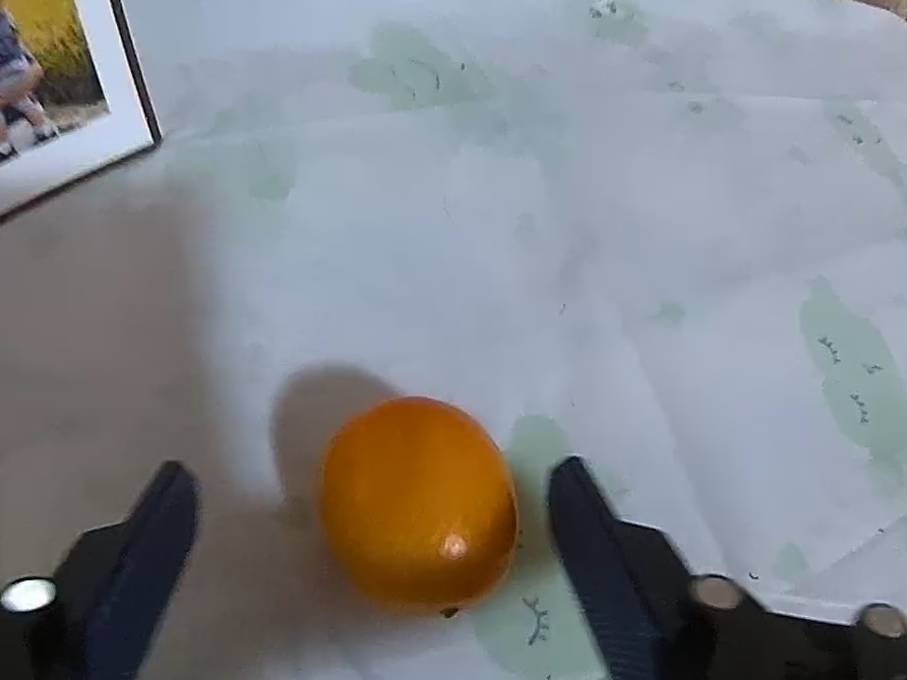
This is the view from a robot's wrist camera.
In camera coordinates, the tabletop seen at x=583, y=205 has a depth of 19.3 cm.
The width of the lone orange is 3.8 cm.
